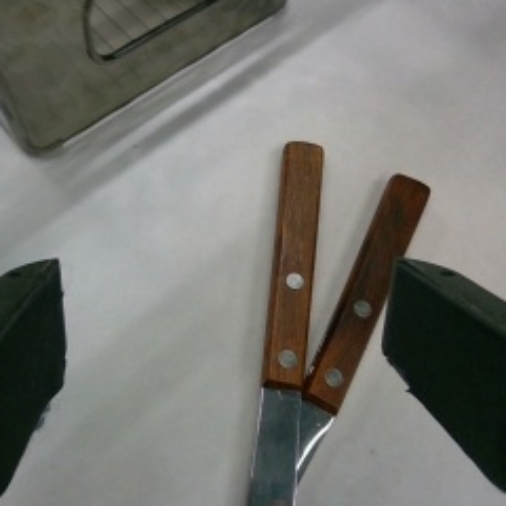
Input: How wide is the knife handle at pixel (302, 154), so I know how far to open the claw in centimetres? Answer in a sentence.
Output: The estimated width of the knife handle at pixel (302, 154) is 1.4 centimetres.
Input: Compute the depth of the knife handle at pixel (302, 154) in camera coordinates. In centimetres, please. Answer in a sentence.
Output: Measured from the camera, the knife handle at pixel (302, 154) is 18.1 centimetres away.
